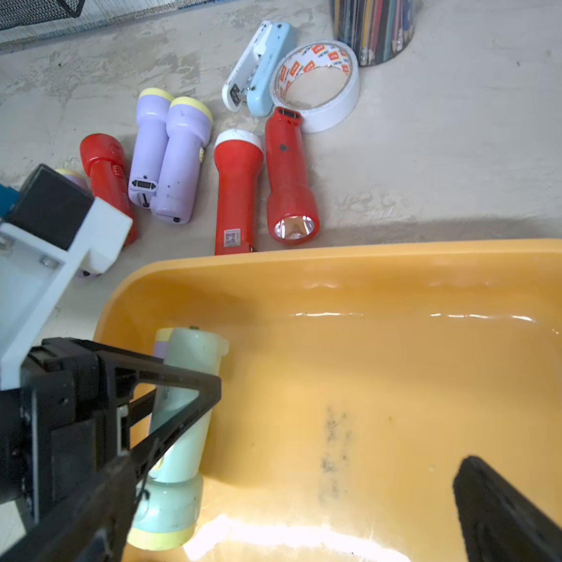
Farther from the gripper's fingertips: the tape roll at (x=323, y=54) or the red flashlight at (x=290, y=205)?
1) the red flashlight 2) the tape roll
2)
I'm trying to figure out the layout here. Is the tape roll on the left or the right of the lilac flashlight at (x=189, y=115) in the photo?
1) left 2) right
2)
Considering only vertical motion in the image, which direction moves the gripper toward the lilac flashlight at (x=189, y=115)?
1) up 2) down
1)
